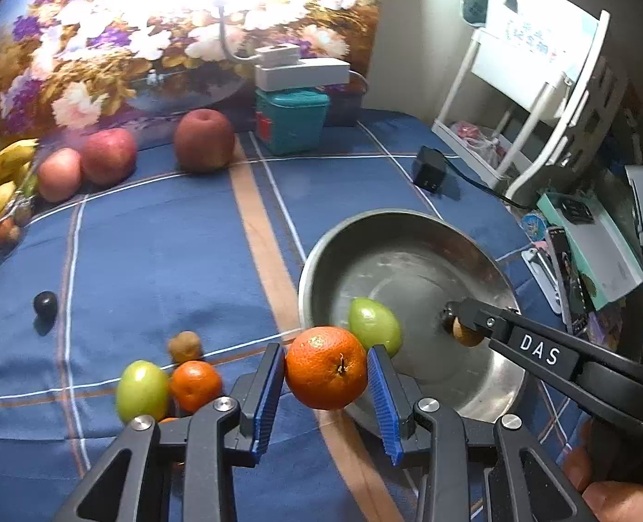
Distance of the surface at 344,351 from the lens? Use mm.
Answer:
110
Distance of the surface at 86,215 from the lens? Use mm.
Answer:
240
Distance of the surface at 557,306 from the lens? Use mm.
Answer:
303
